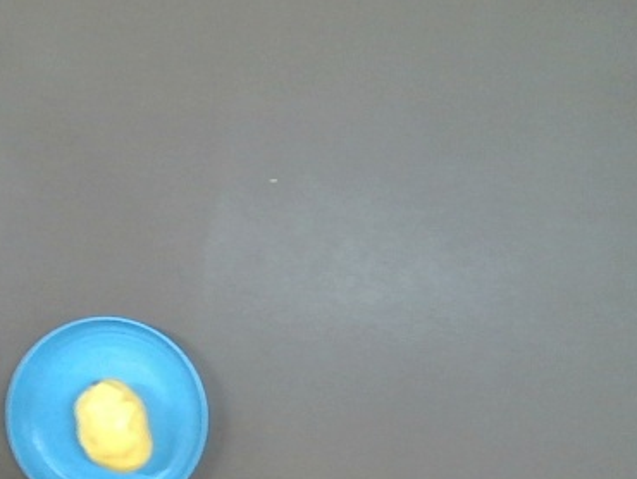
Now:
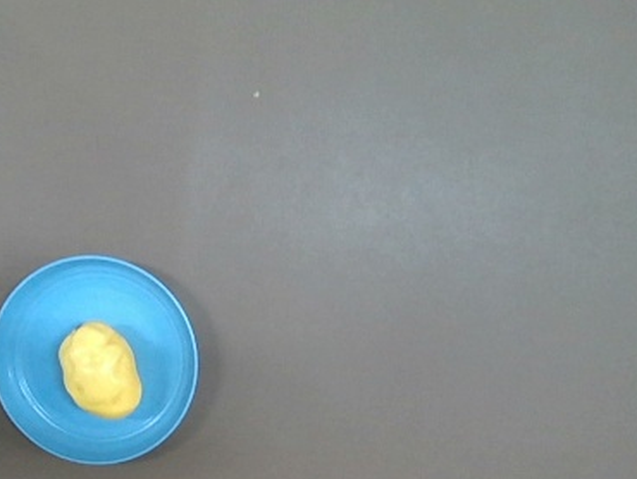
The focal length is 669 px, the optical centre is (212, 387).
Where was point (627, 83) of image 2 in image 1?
[603, 191]
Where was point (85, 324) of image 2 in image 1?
[102, 381]
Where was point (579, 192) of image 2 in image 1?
[561, 284]
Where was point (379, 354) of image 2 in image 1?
[377, 422]
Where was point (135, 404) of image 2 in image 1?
[145, 459]
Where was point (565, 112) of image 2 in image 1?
[549, 213]
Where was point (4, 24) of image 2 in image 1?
[45, 104]
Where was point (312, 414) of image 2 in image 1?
[312, 477]
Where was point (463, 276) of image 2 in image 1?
[456, 354]
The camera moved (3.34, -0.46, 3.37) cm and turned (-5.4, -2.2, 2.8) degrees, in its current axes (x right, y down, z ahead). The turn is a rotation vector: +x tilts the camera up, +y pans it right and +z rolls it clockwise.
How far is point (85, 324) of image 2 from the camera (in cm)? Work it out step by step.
In image 1: (102, 381)
Lens distortion: small
With the camera's turn undone = (102, 381) rotated by (5.4, 2.2, -2.8) degrees = (126, 323)
Parallax in x = 126 - 85 = 41 px
Pixels from centre = 126 - 212 = -86 px
Depth = (focal length * move right - pixels from centre * move ahead) / parallax = (669 * 3.34 - (-86) * 3.37) / 41 = (2234.46 - (-289.82)) / 41 = 2524.28 / 41 = 61.6 cm
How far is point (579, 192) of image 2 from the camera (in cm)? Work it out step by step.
In image 1: (561, 284)
Lens distortion: small
With the camera's turn undone = (561, 284) rotated by (5.4, 2.2, -2.8) degrees = (595, 197)
Parallax in x = 595 - 579 = 16 px
Pixels from centre = 595 - 212 = 383 px
Depth = (focal length * move right - pixels from centre * move ahead) / parallax = (669 * 3.34 - 383 * 3.37) / 16 = (2234.46 - 1290.71) / 16 = 943.75 / 16 = 59.0 cm
